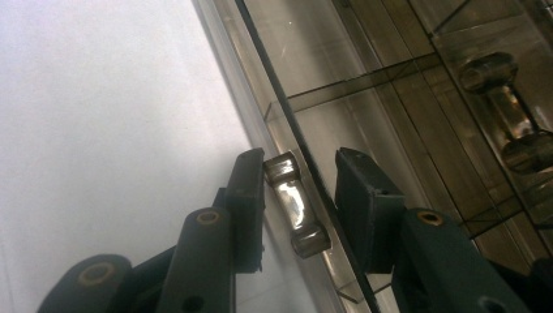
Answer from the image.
**Please tell me the depth of point [295, 213] as seen from the camera.
A: 14 mm
B: 89 mm
C: 48 mm
D: 26 mm**
B

**Find the depth of point [467, 74].
A: 82 mm
B: 180 mm
C: 394 mm
D: 38 mm**
A

**What distance is there between point [534, 141] and point [290, 245]?
A: 79 mm
B: 163 mm
C: 236 mm
D: 113 mm**
A

**Distance of point [534, 141] from the lens?
A: 118 mm
B: 183 mm
C: 76 mm
D: 49 mm**
C

**Depth reading at point [376, 251]?
A: 40 mm
B: 73 mm**
B

**How far away does point [290, 245] sit from the point where this was shot?
A: 102 mm
B: 31 mm
C: 56 mm**
A

